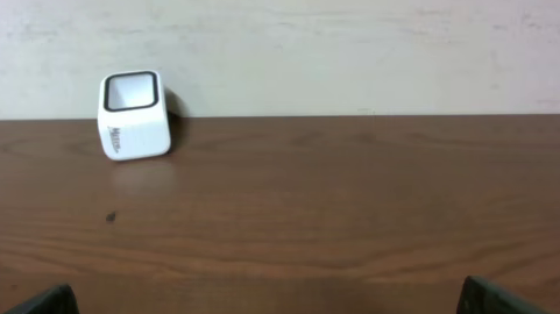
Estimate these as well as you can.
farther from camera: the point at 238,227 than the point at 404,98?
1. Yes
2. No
2
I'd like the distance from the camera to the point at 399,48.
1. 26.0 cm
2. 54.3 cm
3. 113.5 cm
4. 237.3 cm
2
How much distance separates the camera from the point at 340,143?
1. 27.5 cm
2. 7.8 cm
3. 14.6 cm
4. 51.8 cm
4
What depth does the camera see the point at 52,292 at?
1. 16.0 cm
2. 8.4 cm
2
